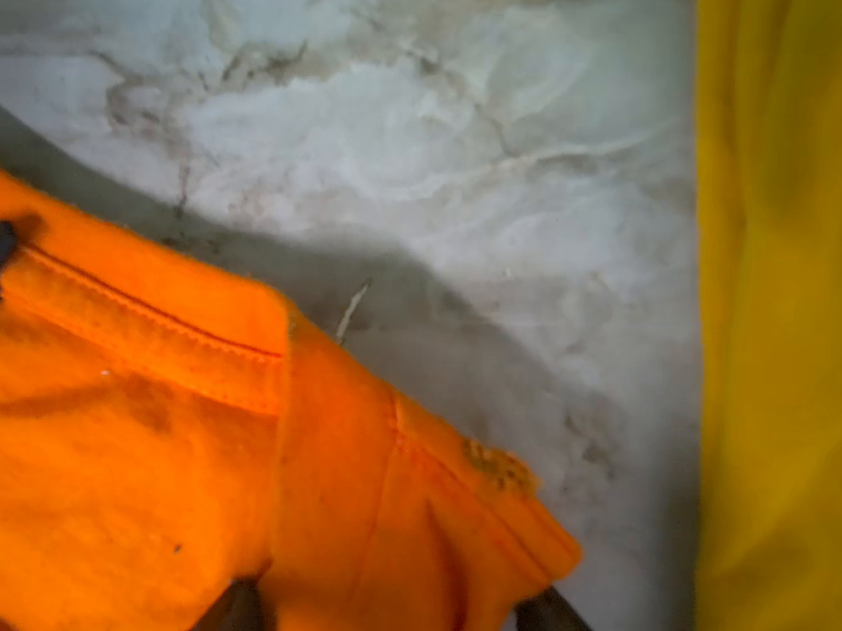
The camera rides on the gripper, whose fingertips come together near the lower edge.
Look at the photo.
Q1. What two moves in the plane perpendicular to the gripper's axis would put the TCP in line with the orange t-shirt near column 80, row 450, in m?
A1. Left: 0.065 metres and up: 0.032 metres

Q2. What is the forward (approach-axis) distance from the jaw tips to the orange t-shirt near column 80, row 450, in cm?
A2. 0.9 centimetres

